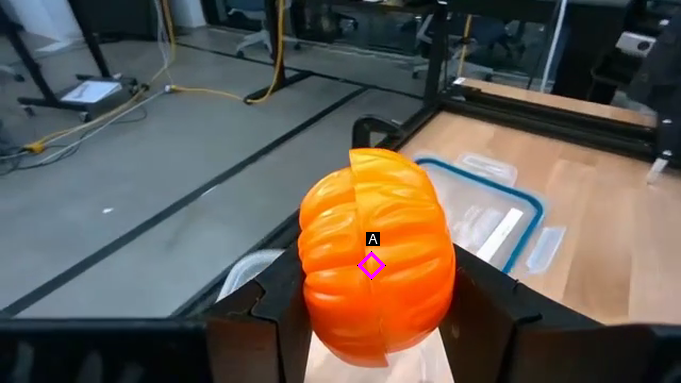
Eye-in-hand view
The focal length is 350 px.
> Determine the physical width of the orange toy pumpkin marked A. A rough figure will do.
4 centimetres
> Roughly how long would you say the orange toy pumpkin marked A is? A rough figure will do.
5 centimetres
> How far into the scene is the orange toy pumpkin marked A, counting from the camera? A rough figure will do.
7 centimetres
